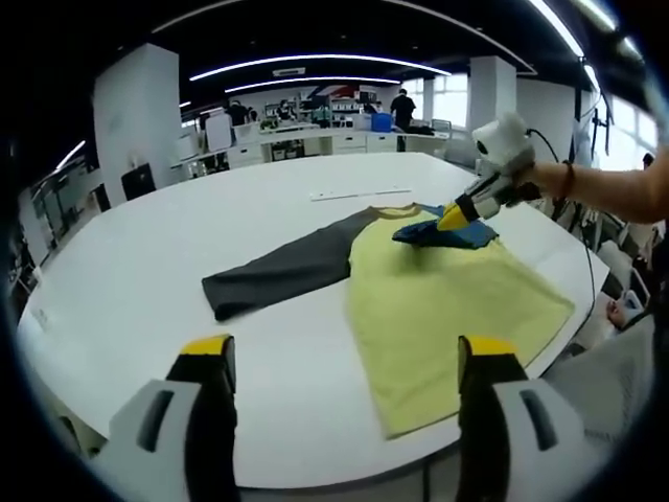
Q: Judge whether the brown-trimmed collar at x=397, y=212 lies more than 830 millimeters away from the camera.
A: No.
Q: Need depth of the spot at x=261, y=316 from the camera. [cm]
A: Roughly 27 centimeters.
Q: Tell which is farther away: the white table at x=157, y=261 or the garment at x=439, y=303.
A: The white table.
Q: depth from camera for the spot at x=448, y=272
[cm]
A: Roughly 33 centimeters.
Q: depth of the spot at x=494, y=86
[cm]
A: Roughly 253 centimeters.
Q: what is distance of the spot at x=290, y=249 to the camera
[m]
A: Roughly 0.39 meters.
